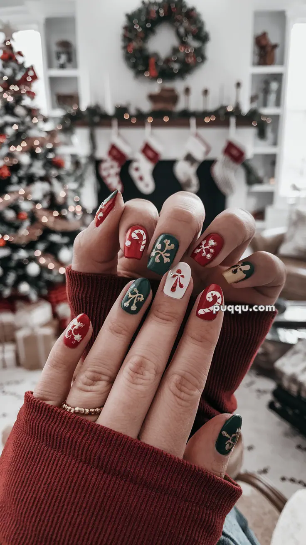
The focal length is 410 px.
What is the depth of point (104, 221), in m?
0.444
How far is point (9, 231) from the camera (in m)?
1.702
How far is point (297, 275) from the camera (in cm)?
203.1
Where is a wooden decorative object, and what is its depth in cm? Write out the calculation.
Location: (265, 50)
Opposite edges: (262, 32), (268, 65)
Size in the image = sqrt((268 - 262)^2 + (65 - 32)^2) = 34 px
Physical size: about 23.2 cm
Distance = focal length * physical size / size in the image = 410 * 23.2 / 34 = 279.8 cm
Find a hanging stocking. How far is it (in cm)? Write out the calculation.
Location: (191, 163)
Opposite edges: (184, 190), (199, 134)
Size in the image = sqrt((199 - 184)^2 + (190 - 134)^2) = 58 px
Physical size: about 38.6 cm
Distance = focal length * physical size / size in the image = 410 * 38.6 / 58 = 272.9 cm
